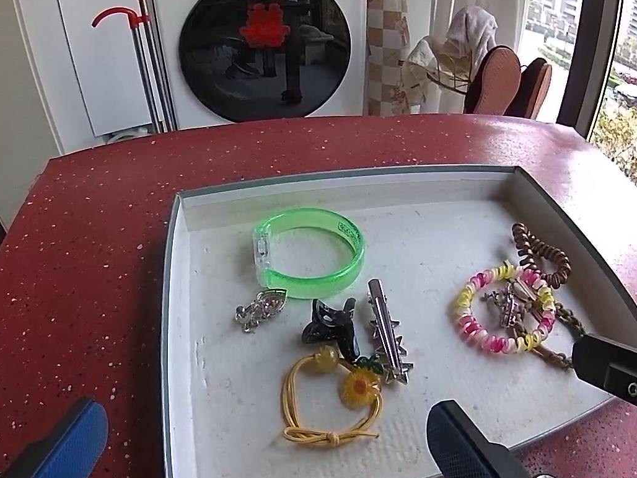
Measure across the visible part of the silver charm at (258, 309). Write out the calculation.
True size ≈ 3.4 cm
Opposite edges: (239, 324), (285, 290)
Size in the image = √((285 − 239)² + (324 − 290)²) = 57 px
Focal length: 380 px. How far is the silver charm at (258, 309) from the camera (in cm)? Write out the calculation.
Distance from the camera = focal length × true size ÷ size in the image = 380 × 3.4 ÷ 57 = 22.7 cm
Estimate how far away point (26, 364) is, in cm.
21.7
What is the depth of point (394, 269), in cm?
24.1
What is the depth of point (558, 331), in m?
0.196
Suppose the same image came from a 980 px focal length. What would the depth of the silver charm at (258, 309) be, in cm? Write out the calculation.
Distance from the camera = focal length × true size ÷ size in the image = 980 × 3.4 ÷ 57 = 58.5 cm
